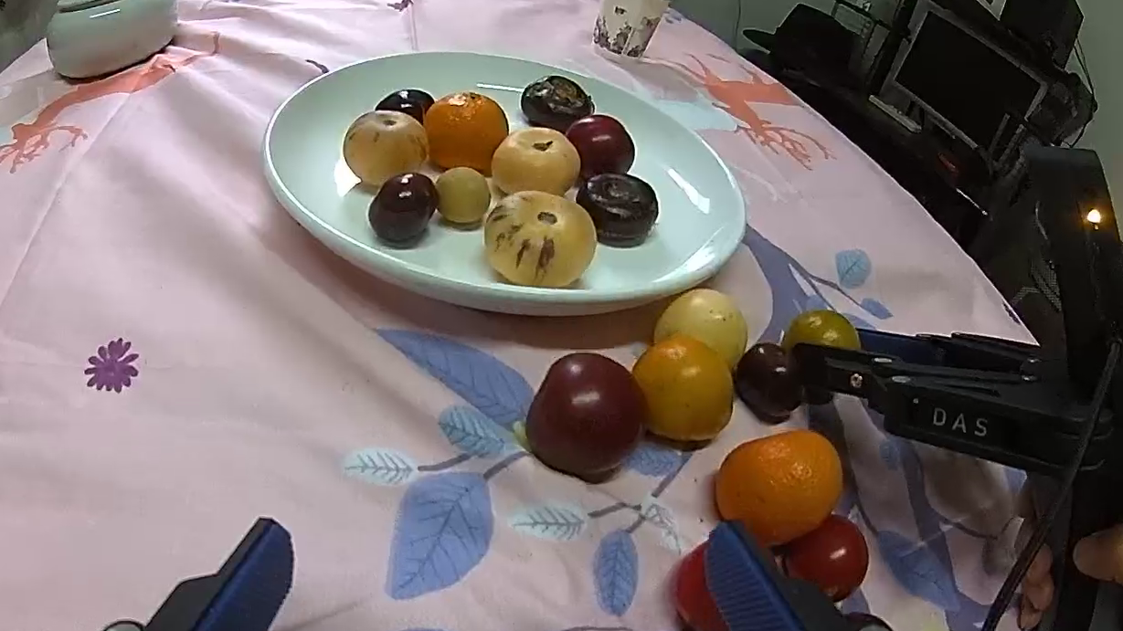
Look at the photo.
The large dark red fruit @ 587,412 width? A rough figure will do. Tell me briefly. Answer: 4 centimeters wide.
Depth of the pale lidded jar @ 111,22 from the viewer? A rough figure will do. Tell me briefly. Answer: Approximately 34 centimeters.
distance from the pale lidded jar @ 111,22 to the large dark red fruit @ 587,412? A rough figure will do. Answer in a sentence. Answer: My estimate is 51 centimeters.
